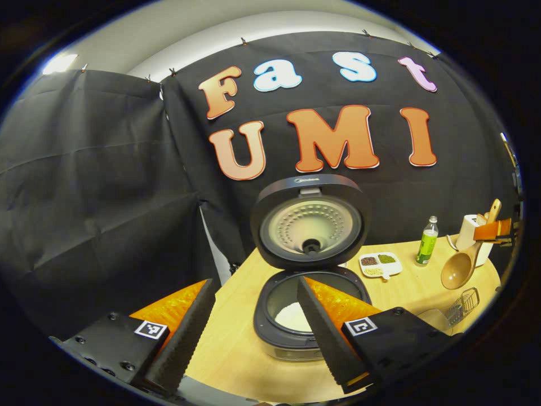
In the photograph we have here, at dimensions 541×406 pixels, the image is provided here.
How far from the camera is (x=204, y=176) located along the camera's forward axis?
39.75 inches

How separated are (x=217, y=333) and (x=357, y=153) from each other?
2.789 feet

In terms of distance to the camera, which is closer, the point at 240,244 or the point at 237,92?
the point at 237,92

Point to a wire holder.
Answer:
(464,304)

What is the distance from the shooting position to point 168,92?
847 millimetres

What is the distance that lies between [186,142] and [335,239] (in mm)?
996

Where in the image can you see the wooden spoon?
(459, 268)

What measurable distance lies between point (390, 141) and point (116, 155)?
45.49 inches

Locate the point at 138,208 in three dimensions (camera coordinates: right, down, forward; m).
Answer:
(-0.573, 0.025, 0.631)

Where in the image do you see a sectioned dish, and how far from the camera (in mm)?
(381, 264), 533 mm

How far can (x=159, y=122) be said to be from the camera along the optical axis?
83.2 centimetres

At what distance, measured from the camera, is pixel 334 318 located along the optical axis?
80mm

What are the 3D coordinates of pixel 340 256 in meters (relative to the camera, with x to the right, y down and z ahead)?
(0.160, 0.135, 0.367)

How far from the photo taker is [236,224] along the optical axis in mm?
1126

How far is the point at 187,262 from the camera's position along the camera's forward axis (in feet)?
2.94

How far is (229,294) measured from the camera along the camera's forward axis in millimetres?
535

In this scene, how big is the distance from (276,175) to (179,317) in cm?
78.8

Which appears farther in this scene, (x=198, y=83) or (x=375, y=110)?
(x=198, y=83)

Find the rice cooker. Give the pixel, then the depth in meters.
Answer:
(284, 332), 0.231 meters

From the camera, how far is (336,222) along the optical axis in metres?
0.32

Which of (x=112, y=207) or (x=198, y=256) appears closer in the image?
(x=112, y=207)
